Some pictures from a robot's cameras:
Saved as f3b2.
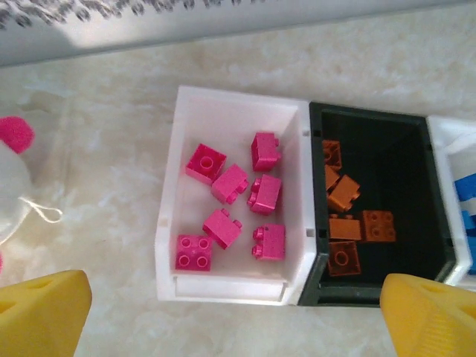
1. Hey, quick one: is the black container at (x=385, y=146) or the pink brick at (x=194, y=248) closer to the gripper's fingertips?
pink brick
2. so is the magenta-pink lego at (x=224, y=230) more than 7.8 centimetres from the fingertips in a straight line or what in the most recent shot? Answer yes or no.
yes
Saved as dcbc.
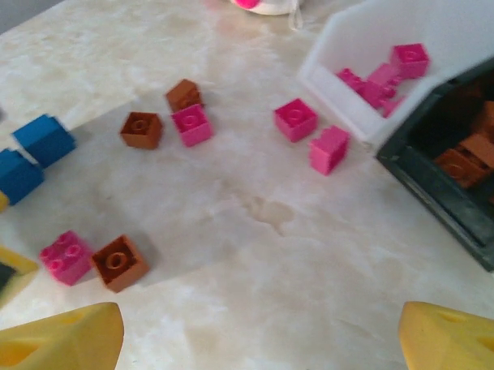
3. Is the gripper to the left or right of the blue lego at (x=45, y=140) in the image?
right
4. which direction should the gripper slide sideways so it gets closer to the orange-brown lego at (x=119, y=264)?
left
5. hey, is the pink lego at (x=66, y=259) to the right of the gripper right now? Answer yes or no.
no
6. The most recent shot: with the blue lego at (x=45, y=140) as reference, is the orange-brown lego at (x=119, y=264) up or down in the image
down
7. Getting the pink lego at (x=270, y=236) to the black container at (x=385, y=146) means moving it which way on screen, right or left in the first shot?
right
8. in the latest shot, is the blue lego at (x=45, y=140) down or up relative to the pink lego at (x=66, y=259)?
up
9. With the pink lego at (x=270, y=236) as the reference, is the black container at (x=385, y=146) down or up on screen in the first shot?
up
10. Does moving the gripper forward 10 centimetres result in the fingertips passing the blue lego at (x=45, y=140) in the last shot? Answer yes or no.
no
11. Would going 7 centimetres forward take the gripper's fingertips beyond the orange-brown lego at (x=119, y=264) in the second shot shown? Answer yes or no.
no
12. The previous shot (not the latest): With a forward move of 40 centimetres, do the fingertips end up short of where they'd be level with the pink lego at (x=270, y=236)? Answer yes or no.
no
